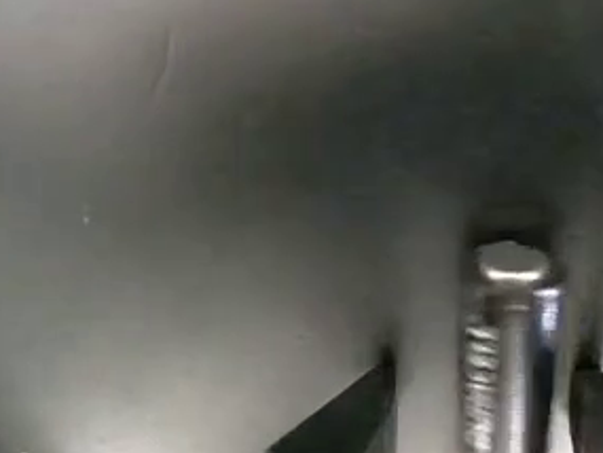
What's the length of the vector from pixel (379, 242) to pixel (37, 77)?
Options: 53 mm | 32 mm | 88 mm
Answer:
53 mm
How far off is pixel (37, 77) from whoever took this picture?
Options: 159 mm | 104 mm | 244 mm
Answer:
104 mm
Find the depth of pixel (293, 180).
Options: 101 mm | 198 mm
Answer:
101 mm
